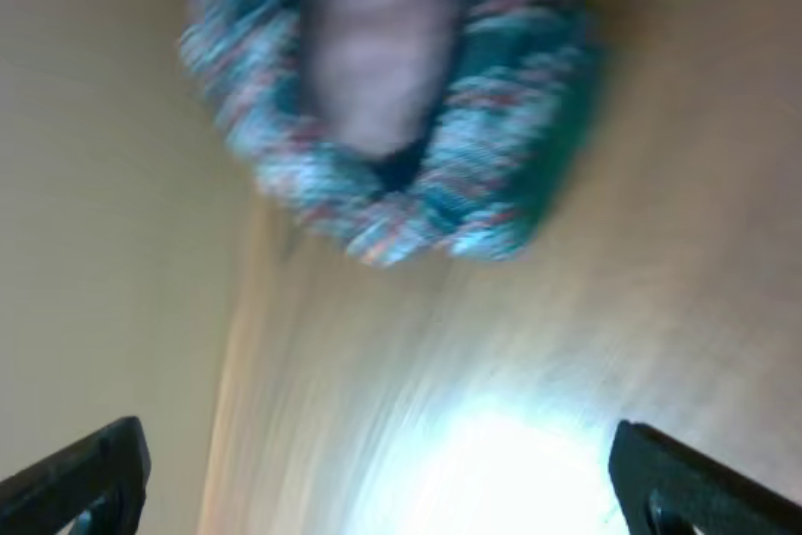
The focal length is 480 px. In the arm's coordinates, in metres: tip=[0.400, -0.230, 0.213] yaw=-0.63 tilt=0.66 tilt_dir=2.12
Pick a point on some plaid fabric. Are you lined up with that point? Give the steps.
Plaid fabric: pixel (456, 213)
Where the gripper would land if it went straight down: (622, 269)
Gap right in the image ≈ -0.085 m
Gap up in the image ≈ 0.030 m
Image right, in the arm's axes = (cos(yaw), sin(yaw)) = (cos(-0.63), sin(-0.63)) = (0.808, -0.589)
Image up, in the arm's axes = (-sin(yaw), cos(yaw)) = (0.589, 0.808)
Move = gap right × image right + gap up × image up = -0.085 × (0.808, -0.589) + 0.030 × (0.589, 0.808) = (-0.051, 0.074) m
Target = tip + move = (0.400, -0.230) + (-0.051, 0.074) = (0.349, -0.156) m
Distance to move = √((-0.051)² + 0.074²) = 0.090 m
Lined up (within 0.02 m)? 0.090 ≥ 0.02, so no
